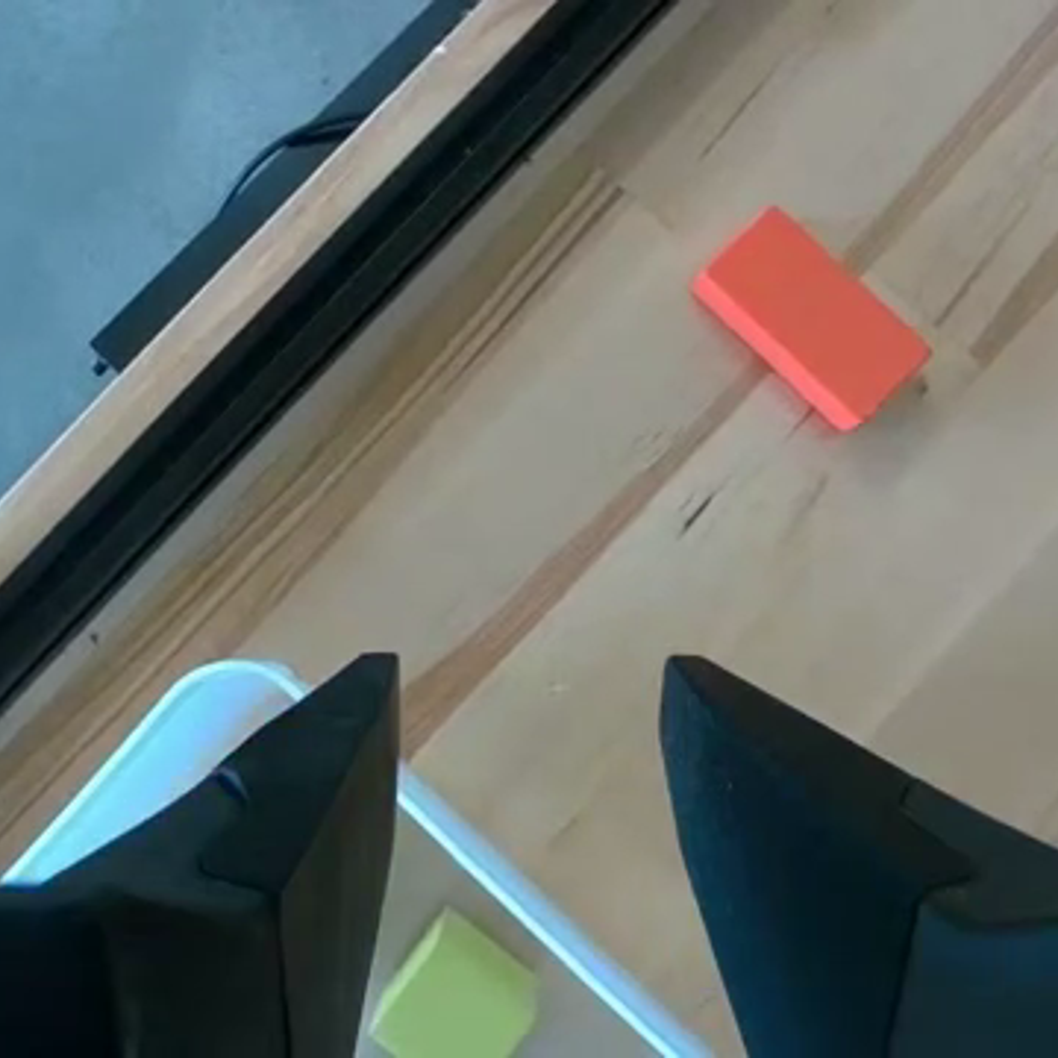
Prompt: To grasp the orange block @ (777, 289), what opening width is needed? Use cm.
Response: 3.2

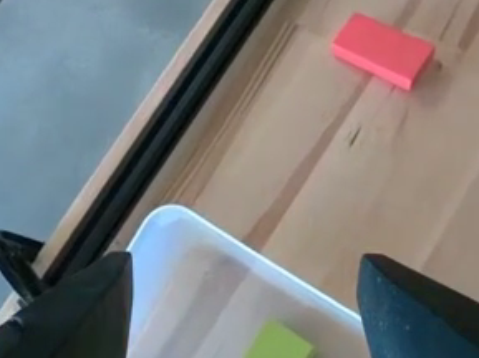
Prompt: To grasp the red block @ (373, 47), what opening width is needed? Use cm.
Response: 3.3

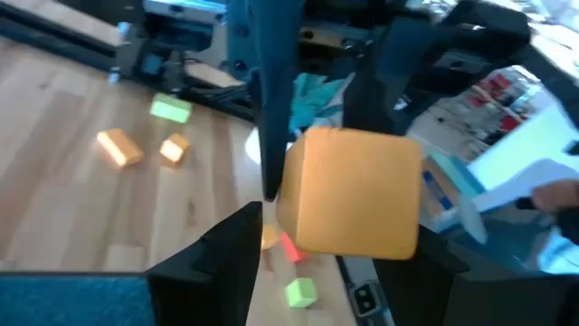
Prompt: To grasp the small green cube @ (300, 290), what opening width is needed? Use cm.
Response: 4.5

